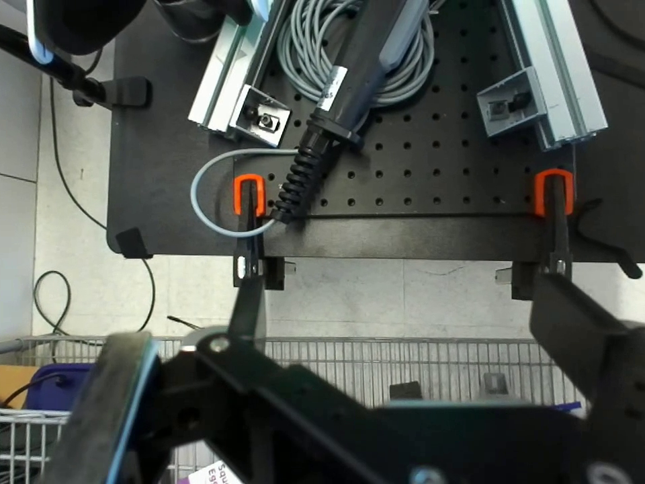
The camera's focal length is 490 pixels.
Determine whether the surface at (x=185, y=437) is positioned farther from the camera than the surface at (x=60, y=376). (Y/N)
N
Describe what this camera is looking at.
The camera looks down on a dark work surface with a perforated plate, metal rails, a coiled grey cable and a black handheld tool on it. Two clamps with orange tips grip the front edge. Below are a pale floor and a wire basket holding assorted items, partly hidden by the dark parts of the gripper.
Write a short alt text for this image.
Overhead view past a black gripper of a dark workbench with metal rails and a cabled tool, above a wire basket.
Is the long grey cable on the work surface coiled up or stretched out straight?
Most of it is coiled up in loops.
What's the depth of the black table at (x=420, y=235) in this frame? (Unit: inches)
17.9 inches
